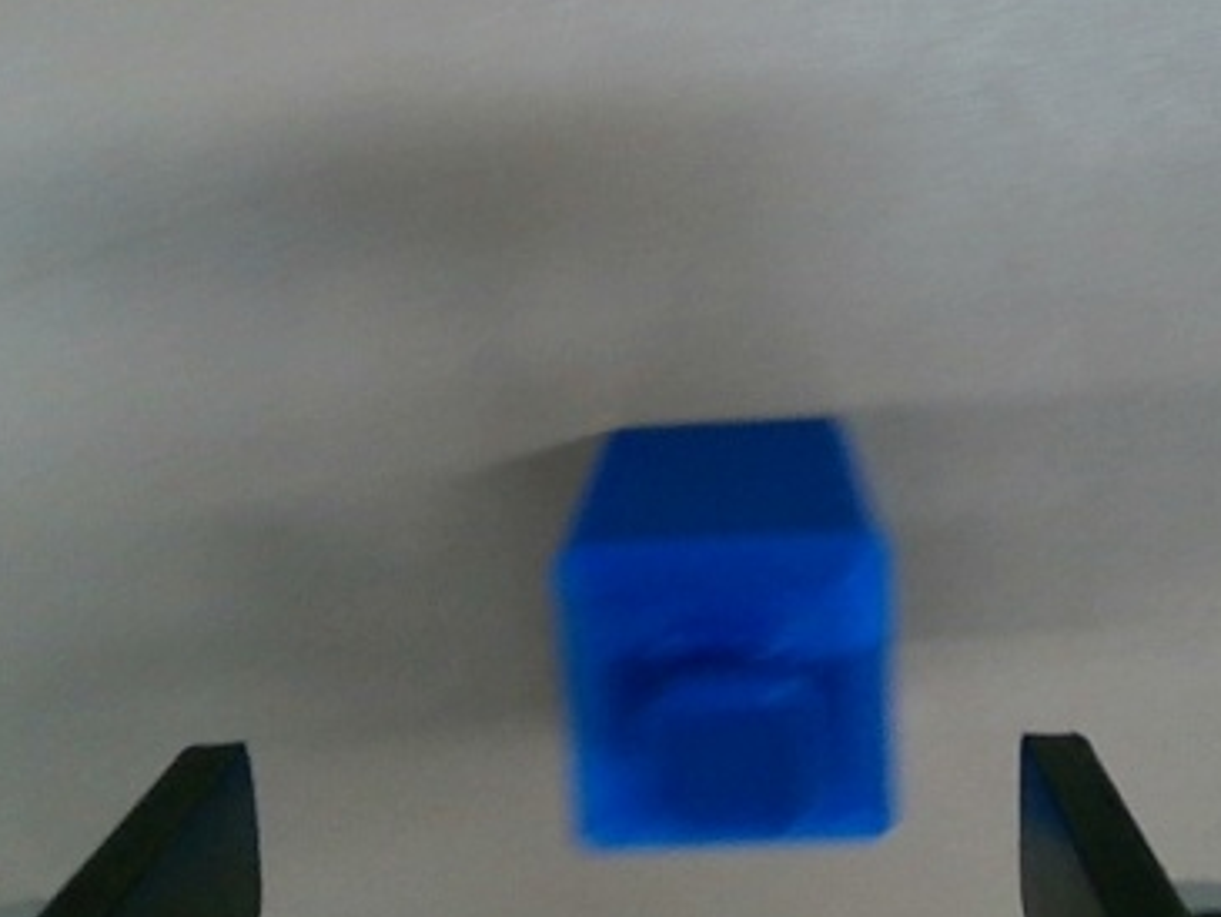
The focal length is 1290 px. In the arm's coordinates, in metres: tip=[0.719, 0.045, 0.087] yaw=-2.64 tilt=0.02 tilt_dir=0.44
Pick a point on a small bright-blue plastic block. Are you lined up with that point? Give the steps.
Small bright-blue plastic block: at (727, 570)
Going straight down, the gripper lands at: (664, 655)
Error right in the picture ≈ 0.008 m
Error up in the picture ≈ 0.011 m
Picture right, in the arm's axes = (cos(yaw), sin(yaw)) = (cos(-2.64), sin(-2.64)) = (-0.877, -0.481)
Picture up, in the arm's axes = (-sin(yaw), cos(yaw)) = (0.481, -0.877)
Move = error right × picture right + error up × picture up = 0.008 × (-0.877, -0.481) + 0.011 × (0.481, -0.877) = (-0.002, -0.013) m
Goal = tip + move = (0.719, 0.045) + (-0.002, -0.013) = (0.717, 0.032) m
Distance to move = √((-0.002)² + (-0.013)²) = 0.013 m
Lined up (within 0.02 m)? 0.013 < 0.02, so yes
